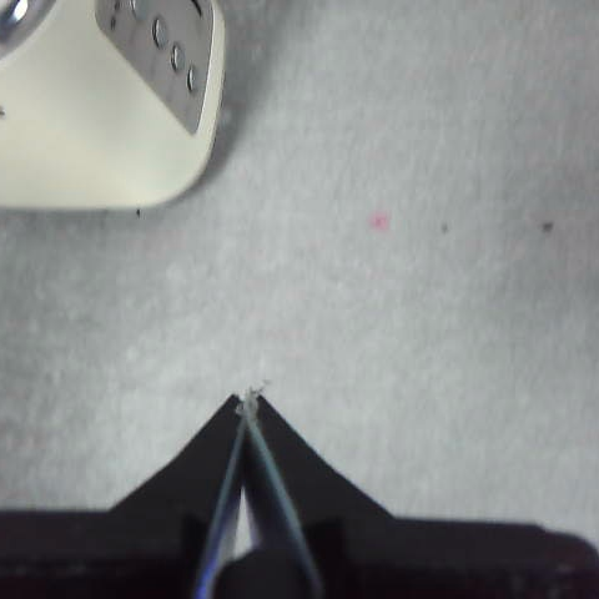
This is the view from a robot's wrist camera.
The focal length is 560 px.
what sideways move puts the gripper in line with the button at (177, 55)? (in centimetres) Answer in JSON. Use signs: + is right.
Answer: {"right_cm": -3.9}
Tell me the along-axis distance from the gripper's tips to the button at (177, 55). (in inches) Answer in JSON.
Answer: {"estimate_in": 7.8}
